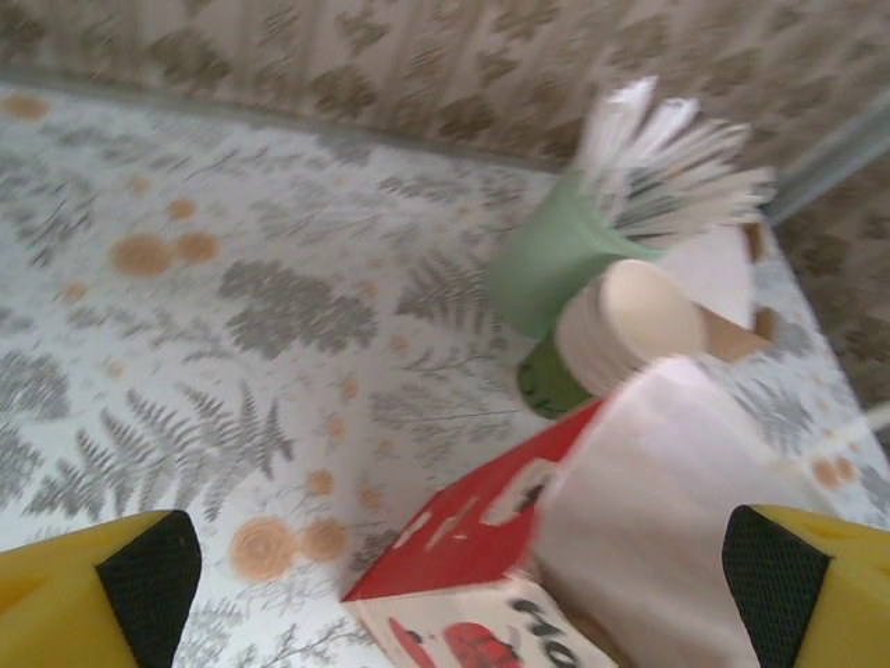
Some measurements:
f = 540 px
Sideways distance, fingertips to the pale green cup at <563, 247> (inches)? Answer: For the pale green cup at <563, 247>: 3.5 inches to the right.
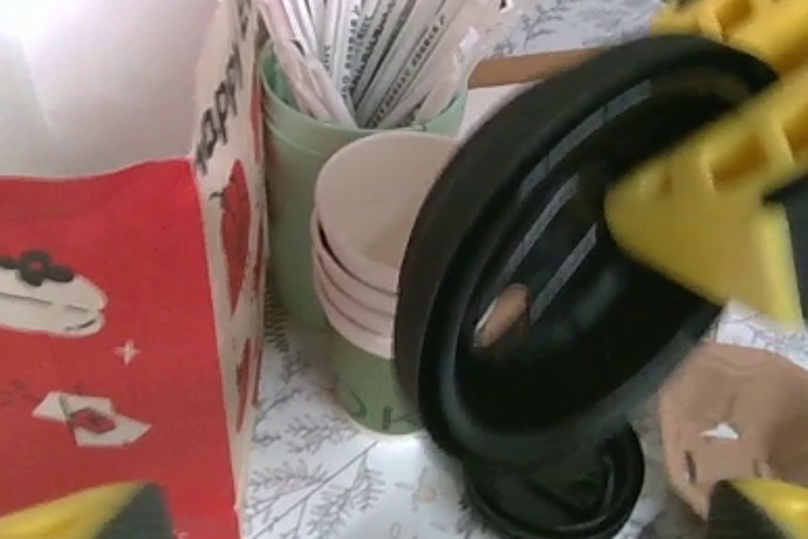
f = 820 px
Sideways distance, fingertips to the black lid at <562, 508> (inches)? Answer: For the black lid at <562, 508>: 2.6 inches to the right.
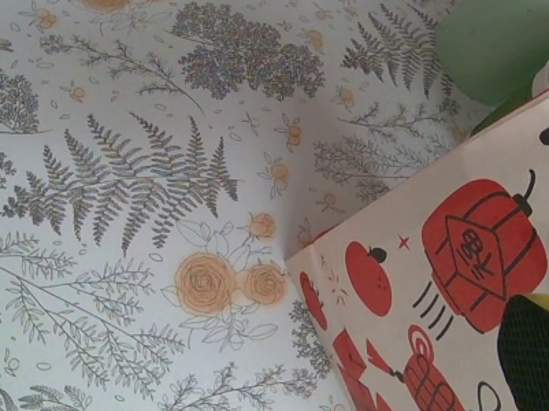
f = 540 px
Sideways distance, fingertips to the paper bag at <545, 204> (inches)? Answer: For the paper bag at <545, 204>: 3.7 inches to the right.
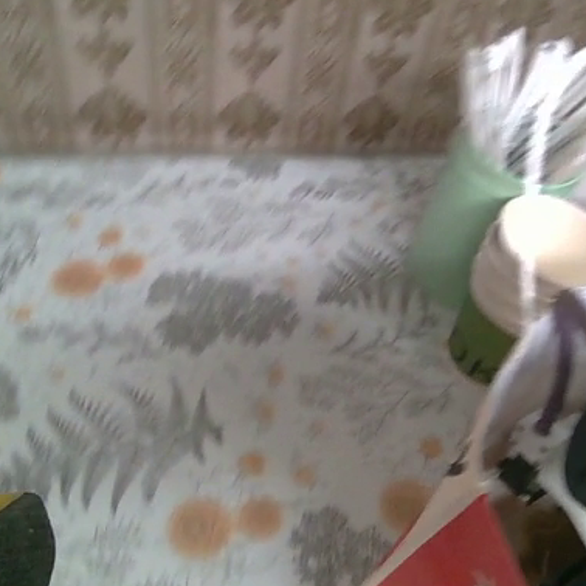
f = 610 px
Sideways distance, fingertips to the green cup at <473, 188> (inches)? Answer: For the green cup at <473, 188>: 4.2 inches to the right.
